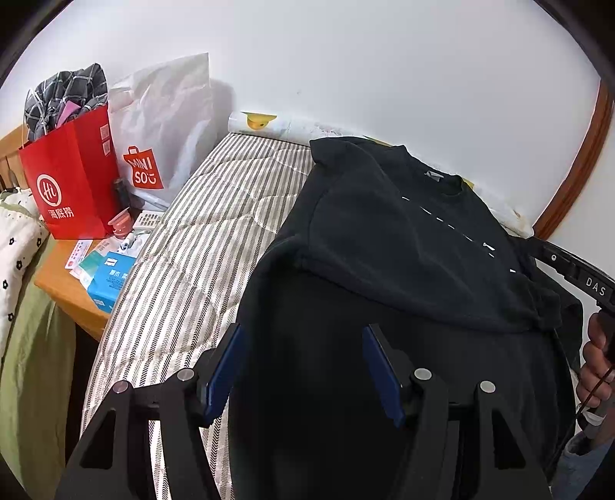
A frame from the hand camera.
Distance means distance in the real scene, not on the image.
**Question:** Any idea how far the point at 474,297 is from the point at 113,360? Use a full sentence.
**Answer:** The Euclidean distance from the point at 474,297 to the point at 113,360 measures 38.5 cm.

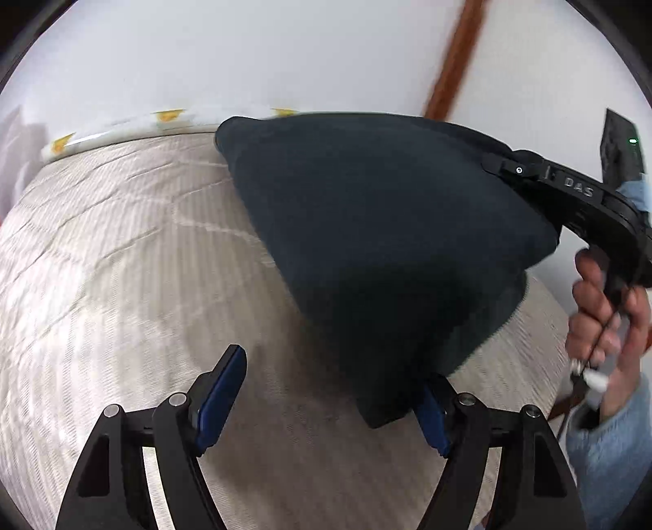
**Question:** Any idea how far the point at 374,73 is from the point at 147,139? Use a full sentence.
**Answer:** The Euclidean distance from the point at 374,73 to the point at 147,139 measures 52.7 cm.

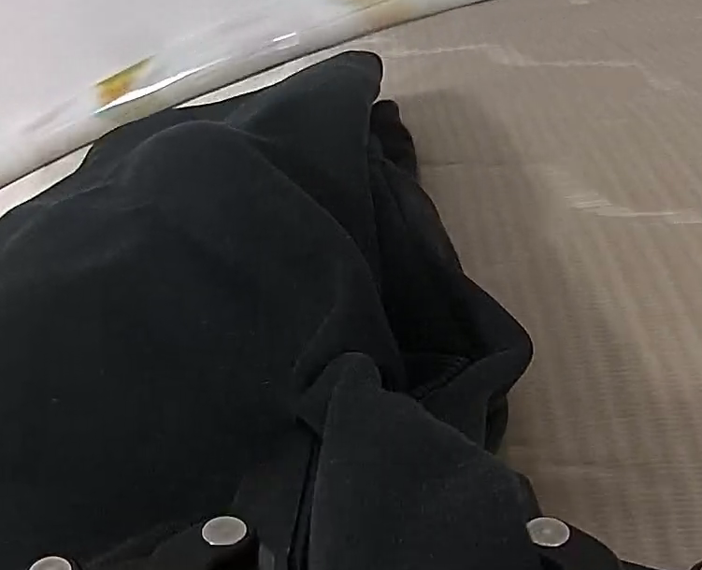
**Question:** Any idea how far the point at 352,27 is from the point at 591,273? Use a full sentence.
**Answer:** The Euclidean distance from the point at 352,27 to the point at 591,273 measures 32.0 cm.

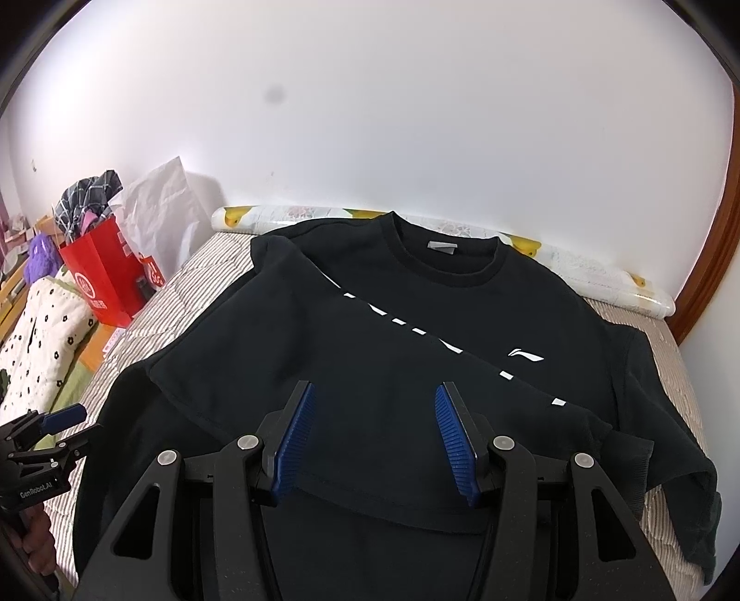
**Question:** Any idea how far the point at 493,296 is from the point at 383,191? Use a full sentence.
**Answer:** The Euclidean distance from the point at 493,296 to the point at 383,191 measures 22.8 cm.

